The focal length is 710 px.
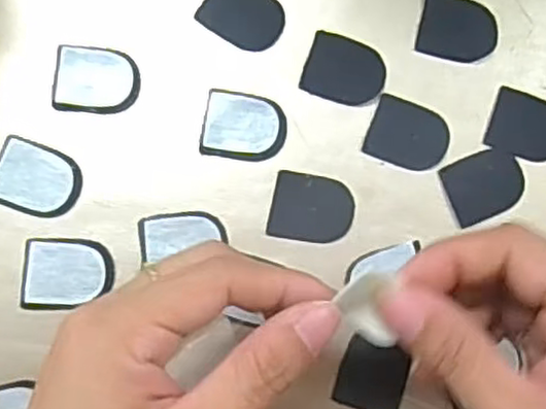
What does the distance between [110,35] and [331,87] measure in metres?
0.094

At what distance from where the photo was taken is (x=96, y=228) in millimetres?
291

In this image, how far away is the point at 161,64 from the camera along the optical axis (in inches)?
11.61

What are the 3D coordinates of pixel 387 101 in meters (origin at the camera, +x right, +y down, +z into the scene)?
(0.049, -0.044, 0.297)

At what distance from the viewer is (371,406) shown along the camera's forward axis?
0.288 metres

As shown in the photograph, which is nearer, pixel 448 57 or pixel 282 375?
pixel 282 375

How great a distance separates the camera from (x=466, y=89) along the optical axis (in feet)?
0.983

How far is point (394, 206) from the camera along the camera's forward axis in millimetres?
295

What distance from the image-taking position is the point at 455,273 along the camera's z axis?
21.7 centimetres

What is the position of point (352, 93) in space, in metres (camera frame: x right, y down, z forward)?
(0.034, -0.047, 0.297)

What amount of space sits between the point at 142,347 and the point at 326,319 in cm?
5.4

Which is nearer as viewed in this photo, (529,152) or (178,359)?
(178,359)

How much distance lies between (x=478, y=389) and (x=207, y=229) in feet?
0.425

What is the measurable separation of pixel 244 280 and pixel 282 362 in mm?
26

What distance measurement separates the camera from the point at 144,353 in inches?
7.89

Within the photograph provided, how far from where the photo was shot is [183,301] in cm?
20.6

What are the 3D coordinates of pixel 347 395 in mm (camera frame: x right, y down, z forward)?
(31, 77, 289)

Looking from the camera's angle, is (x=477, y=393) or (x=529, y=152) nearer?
(x=477, y=393)

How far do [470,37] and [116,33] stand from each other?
0.151 metres

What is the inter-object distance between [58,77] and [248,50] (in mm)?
78

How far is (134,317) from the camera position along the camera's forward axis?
20.0 centimetres
